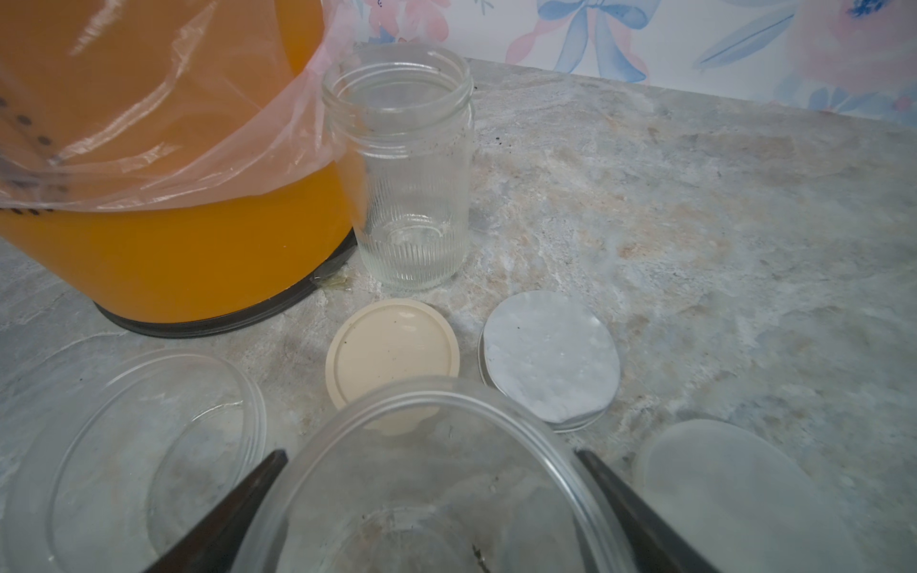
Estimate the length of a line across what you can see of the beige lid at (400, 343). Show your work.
Physical span: about 7.9 cm
Edge pixels: (325, 364), (452, 329)
Span in the image = sqrt((452 - 325)^2 + (364 - 329)^2) = 132 px
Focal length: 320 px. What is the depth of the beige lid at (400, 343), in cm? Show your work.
Distance from the camera = focal length * physical span / span in the image = 320 * 7.9 / 132 = 19.2 cm
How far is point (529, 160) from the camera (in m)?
0.33
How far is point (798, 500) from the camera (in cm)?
16.0
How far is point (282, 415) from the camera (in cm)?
19.0
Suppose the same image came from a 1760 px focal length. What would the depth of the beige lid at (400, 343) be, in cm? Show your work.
Distance from the camera = focal length * physical span / span in the image = 1760 * 7.9 / 132 = 105.3 cm
